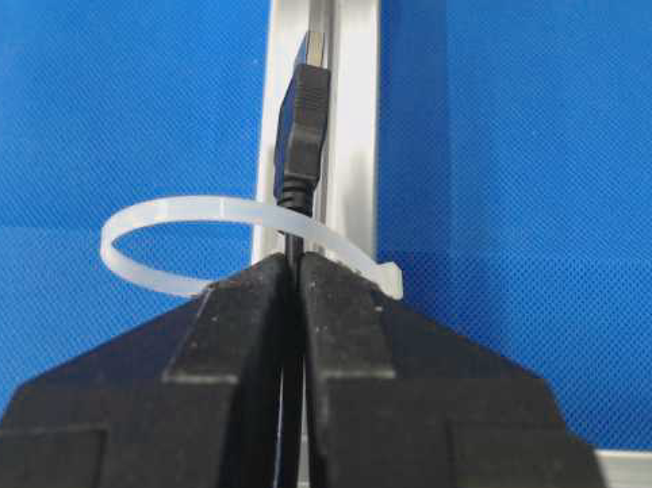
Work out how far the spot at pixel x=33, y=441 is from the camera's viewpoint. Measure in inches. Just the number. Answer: 2.7
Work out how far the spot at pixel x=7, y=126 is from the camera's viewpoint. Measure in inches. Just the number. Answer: 10.1
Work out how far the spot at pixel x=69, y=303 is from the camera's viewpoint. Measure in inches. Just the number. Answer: 9.2
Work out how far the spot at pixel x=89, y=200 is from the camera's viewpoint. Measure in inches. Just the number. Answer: 9.7
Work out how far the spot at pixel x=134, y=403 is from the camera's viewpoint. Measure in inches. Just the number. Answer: 3.0
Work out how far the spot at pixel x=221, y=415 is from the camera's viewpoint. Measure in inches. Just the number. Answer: 2.9
